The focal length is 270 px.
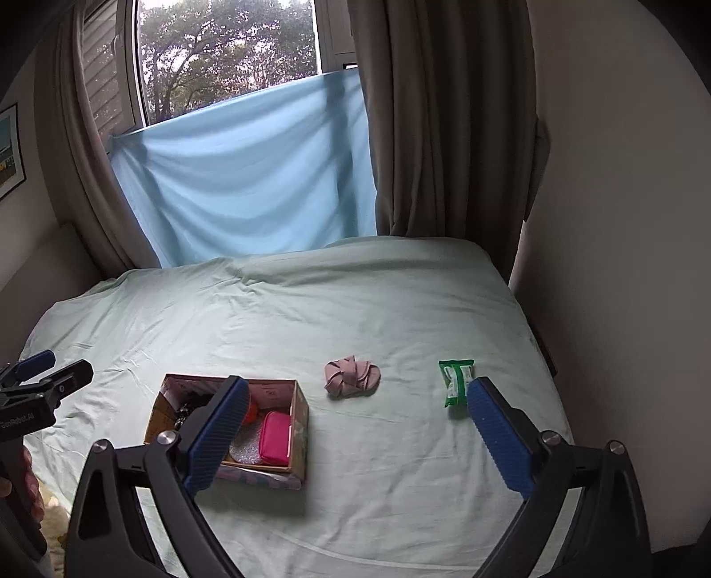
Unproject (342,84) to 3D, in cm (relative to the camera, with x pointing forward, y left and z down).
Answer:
(72.1, 4.6, -75.7)

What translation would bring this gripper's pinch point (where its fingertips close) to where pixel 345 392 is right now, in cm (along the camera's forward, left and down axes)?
(38.5, 2.2, 13.6)

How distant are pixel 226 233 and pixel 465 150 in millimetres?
1010

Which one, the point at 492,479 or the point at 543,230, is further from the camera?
the point at 543,230

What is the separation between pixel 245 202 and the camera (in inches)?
39.72

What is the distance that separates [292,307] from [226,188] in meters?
0.648

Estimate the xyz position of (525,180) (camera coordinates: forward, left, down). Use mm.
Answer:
(672, -527, -386)

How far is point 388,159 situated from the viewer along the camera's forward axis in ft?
2.323

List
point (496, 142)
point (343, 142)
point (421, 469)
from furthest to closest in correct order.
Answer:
point (343, 142)
point (496, 142)
point (421, 469)

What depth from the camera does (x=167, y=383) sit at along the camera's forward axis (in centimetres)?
45.9

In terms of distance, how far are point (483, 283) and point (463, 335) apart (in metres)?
0.188

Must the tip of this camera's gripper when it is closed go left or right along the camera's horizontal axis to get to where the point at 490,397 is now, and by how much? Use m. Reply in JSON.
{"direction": "right", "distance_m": 0.052}

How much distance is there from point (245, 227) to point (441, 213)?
800 mm

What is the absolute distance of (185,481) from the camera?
0.057 meters

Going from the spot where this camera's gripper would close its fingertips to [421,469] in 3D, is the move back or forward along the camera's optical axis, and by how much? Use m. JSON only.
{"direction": "forward", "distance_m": 0.263}

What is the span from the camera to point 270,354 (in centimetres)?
61.2

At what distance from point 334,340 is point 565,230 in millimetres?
692

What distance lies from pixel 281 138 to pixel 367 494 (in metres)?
1.077

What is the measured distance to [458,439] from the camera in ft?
1.370

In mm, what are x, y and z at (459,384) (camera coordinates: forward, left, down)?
(462, -190, 148)

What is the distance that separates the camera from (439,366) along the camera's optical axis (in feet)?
1.771

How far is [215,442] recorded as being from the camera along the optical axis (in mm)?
78

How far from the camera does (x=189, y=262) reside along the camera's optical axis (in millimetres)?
1186

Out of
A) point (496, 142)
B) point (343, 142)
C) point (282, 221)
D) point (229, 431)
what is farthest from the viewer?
point (282, 221)

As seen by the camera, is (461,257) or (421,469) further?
(461,257)

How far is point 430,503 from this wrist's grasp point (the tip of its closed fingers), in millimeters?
375
